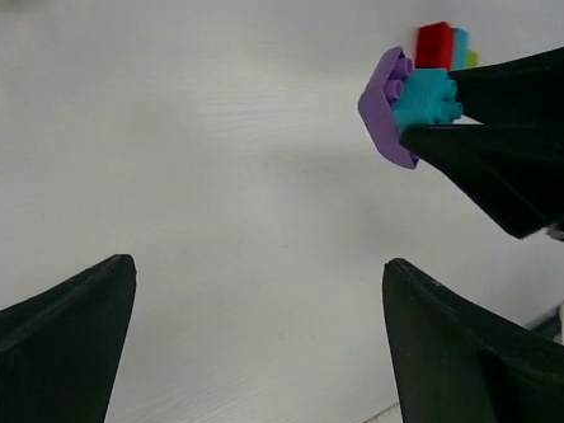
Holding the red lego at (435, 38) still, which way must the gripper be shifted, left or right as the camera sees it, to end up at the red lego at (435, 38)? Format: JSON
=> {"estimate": "right"}
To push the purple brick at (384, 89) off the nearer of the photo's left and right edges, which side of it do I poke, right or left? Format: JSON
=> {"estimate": "left"}
